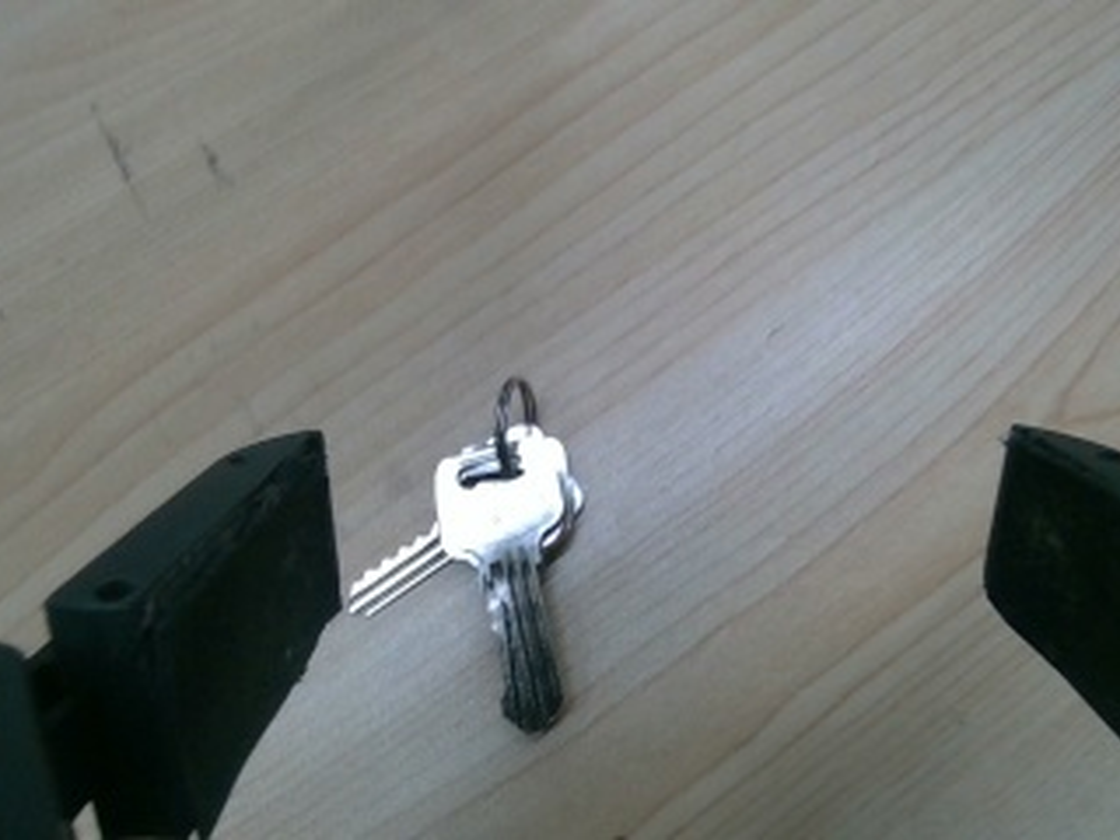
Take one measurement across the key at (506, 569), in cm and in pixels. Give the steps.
True size ≈ 4.8 cm
Edge pixels: (500, 479), (519, 726)
Apparent size = √((519 - 500)² + (726 - 479)²) = 248 px
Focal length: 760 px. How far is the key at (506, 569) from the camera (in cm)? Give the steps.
Distance from the camera = focal length · true size / apparent size = 760 · 4.8 / 248 = 14.7 cm
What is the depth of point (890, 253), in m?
0.164
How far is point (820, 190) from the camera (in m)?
0.170
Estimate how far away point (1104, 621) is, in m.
0.078
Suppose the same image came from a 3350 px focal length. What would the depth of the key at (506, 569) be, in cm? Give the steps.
Distance from the camera = focal length · true size / apparent size = 3350 · 4.8 / 248 = 64.8 cm
